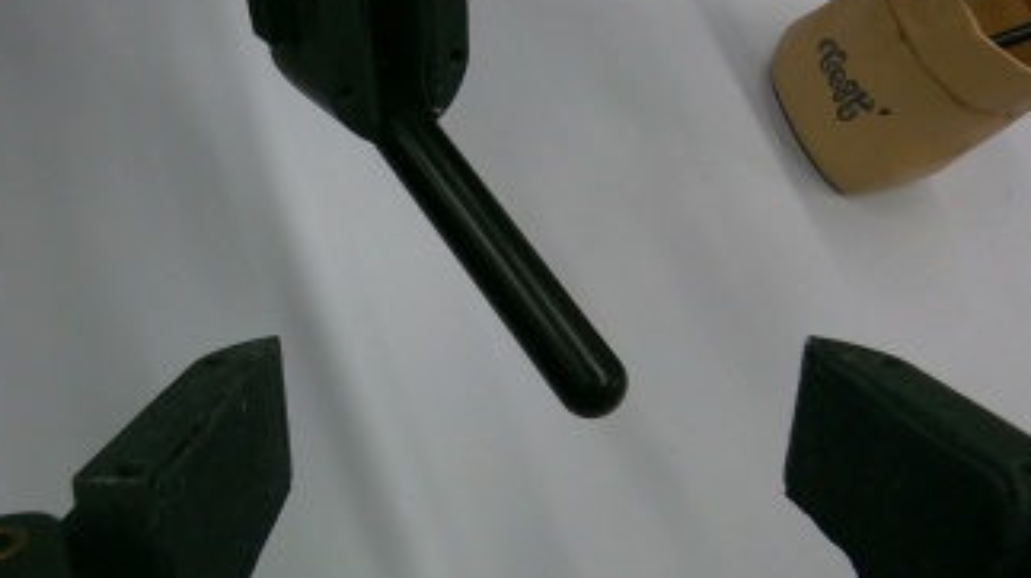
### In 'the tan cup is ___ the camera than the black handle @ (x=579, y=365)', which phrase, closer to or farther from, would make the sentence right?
farther from

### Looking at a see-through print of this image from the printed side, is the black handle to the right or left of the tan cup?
left

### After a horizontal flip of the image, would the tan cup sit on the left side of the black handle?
yes

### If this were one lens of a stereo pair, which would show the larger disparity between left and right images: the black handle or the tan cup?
the black handle

